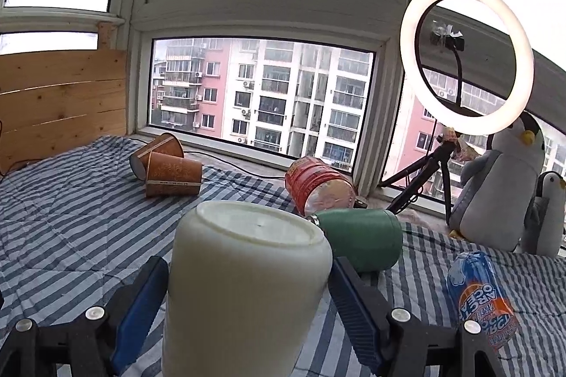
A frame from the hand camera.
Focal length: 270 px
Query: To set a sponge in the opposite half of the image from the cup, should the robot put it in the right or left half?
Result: right
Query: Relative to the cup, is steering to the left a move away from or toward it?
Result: toward
